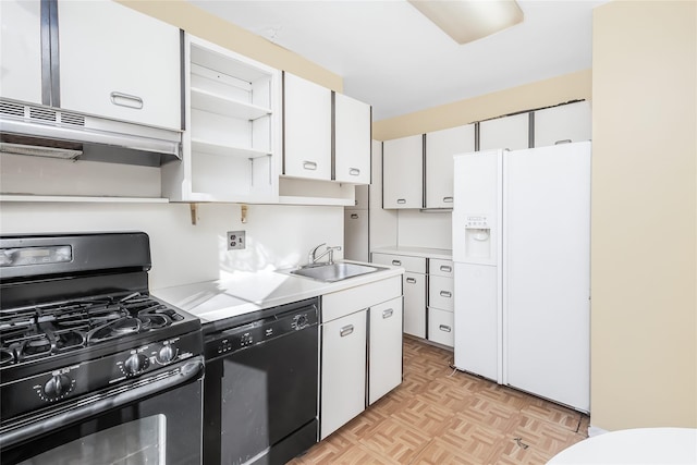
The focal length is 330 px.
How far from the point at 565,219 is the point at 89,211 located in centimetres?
263

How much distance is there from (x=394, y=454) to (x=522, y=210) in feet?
5.71

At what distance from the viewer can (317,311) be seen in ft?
5.73

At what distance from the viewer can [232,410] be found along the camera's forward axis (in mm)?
1395

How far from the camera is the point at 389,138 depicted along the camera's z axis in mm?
4234

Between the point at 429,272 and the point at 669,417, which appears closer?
the point at 669,417

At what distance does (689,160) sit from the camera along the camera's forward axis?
164cm

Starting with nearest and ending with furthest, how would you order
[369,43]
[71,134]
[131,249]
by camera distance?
[71,134]
[131,249]
[369,43]

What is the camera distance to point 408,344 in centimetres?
338

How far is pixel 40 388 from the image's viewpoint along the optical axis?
88 centimetres

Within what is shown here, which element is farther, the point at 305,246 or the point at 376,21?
the point at 305,246

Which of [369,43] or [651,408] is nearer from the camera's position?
[651,408]

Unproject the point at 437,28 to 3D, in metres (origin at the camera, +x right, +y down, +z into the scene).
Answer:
(0.58, -1.33, 2.17)

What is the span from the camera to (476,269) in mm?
2561

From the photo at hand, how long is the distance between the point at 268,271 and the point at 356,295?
63 cm

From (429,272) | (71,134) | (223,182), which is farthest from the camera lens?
(429,272)

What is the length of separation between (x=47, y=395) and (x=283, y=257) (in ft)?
4.94

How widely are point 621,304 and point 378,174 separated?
2.48 metres

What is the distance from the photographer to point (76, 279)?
1382 millimetres

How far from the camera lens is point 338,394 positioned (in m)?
1.89

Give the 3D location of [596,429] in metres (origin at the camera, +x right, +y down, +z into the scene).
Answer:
(1.45, 1.15, 1.94)

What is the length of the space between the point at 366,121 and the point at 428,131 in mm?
1533

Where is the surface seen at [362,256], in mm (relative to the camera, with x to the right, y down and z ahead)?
(150, 263, 3650)
